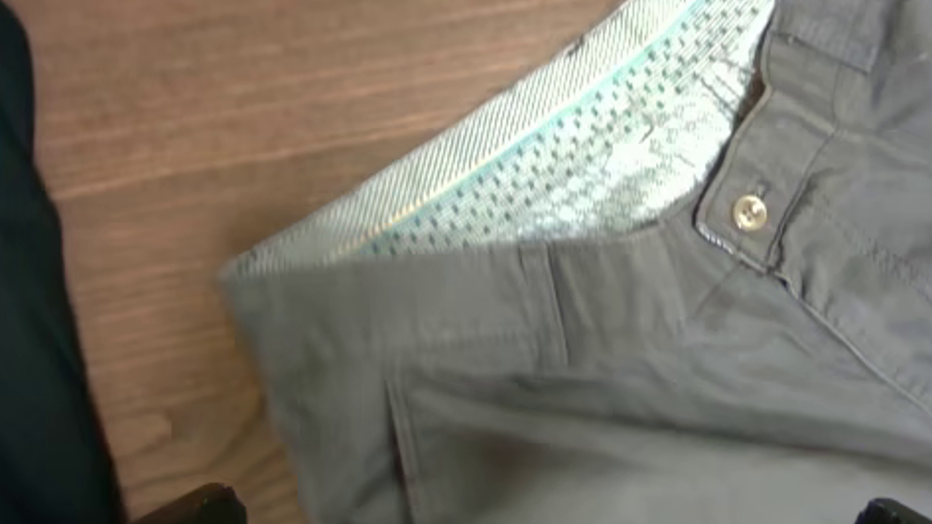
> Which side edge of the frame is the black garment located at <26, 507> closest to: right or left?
left
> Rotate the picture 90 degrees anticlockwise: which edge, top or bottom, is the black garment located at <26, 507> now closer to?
bottom
